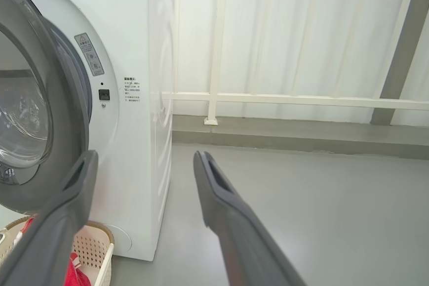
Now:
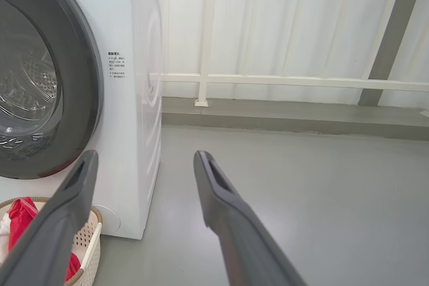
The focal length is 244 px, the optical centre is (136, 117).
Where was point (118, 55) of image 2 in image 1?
[134, 80]
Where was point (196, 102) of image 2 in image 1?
[206, 121]
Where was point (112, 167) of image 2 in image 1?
[125, 187]
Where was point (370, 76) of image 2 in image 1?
[381, 95]
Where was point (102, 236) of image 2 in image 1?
[114, 257]
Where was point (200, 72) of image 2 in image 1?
[209, 91]
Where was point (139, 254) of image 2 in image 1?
[151, 276]
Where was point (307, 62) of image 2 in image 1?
[317, 82]
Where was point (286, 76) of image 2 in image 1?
[296, 95]
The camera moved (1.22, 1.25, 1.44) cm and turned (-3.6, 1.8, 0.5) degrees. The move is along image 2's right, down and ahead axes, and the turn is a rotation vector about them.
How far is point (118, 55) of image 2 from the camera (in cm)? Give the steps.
Match in image 1: (134, 80)
Lens distortion: small
With the camera's turn undone = (134, 80) rotated by (3.6, -1.8, -0.5) degrees = (126, 64)
Parallax in y = 64 − 55 = 9 px, too small to triangulate
Depth ≈ 42.9 cm
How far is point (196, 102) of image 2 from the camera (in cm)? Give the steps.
Match in image 1: (206, 121)
Lens distortion: small
With the camera's turn undone = (206, 121) rotated by (3.6, -1.8, -0.5) degrees = (198, 105)
Parallax in y = 105 − 102 = 3 px, too small to triangulate
Depth ≈ 128.2 cm
